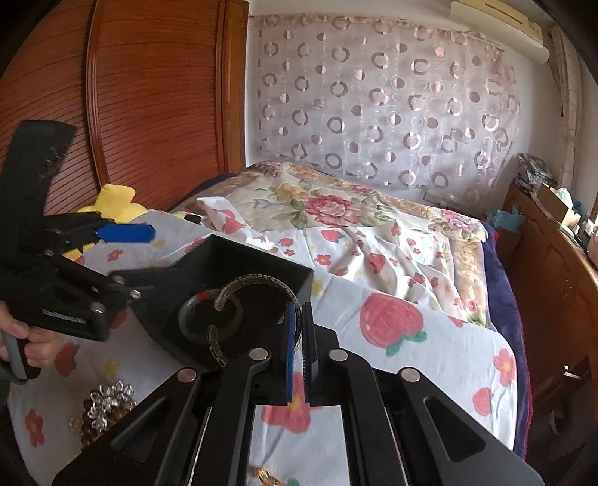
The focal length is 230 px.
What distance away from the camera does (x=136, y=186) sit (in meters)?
0.758

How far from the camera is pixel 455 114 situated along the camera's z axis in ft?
3.974

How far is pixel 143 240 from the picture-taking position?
0.614ft

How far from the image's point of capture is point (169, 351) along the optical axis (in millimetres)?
183

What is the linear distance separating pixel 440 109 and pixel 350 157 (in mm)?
904

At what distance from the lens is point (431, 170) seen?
1570 mm

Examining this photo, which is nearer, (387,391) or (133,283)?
(387,391)

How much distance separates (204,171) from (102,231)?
1.118 meters

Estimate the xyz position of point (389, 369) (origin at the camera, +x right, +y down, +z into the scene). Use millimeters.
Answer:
(87, 112, 188)

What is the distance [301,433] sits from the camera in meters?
0.142

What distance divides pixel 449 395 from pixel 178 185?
1.202 m

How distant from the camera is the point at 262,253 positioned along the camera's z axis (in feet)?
0.738

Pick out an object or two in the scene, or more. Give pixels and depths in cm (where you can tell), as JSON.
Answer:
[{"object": "cuff", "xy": [258, 279], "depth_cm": 13.7}, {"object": "box", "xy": [239, 254], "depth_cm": 23.9}, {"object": "silver flower brooch", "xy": [110, 402]}, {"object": "jade bangle", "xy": [186, 318]}]

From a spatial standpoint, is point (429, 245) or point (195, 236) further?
point (429, 245)

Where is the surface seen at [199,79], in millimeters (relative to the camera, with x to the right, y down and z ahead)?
(-480, -843, 813)

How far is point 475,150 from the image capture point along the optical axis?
127.8cm

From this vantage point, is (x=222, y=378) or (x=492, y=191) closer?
(x=222, y=378)

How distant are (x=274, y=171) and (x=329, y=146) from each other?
882 mm
